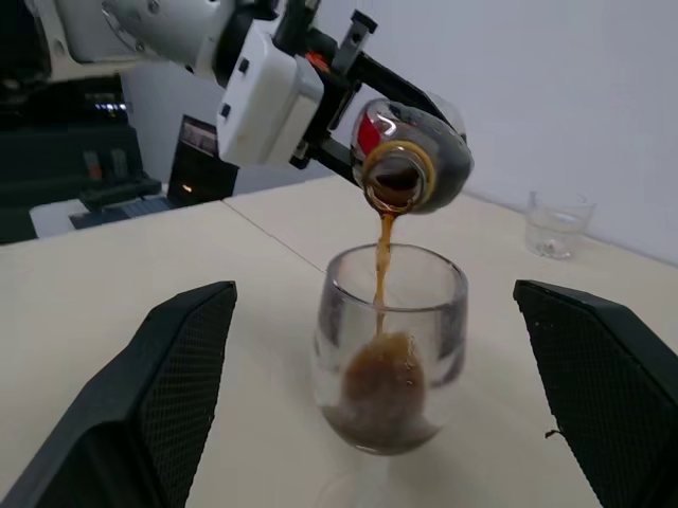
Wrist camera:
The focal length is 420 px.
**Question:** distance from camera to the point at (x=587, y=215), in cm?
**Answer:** roughly 53.9 centimeters

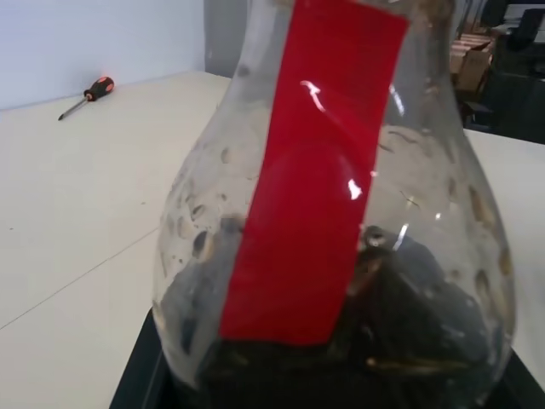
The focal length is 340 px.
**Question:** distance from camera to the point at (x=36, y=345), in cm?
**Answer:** roughly 19.0 centimeters

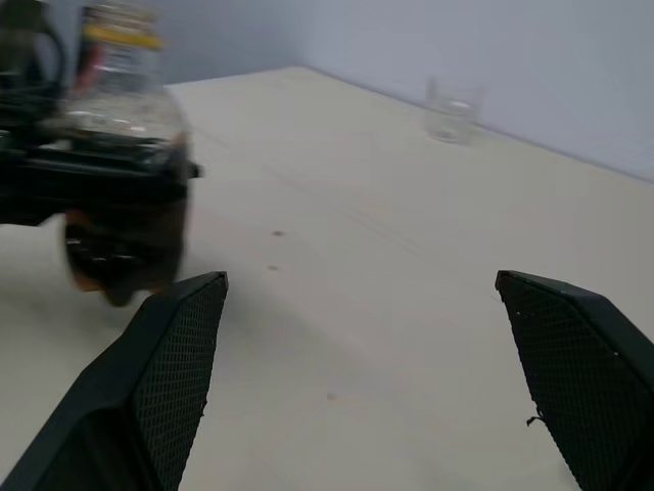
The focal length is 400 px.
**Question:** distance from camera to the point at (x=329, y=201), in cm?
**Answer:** roughly 41.0 centimeters

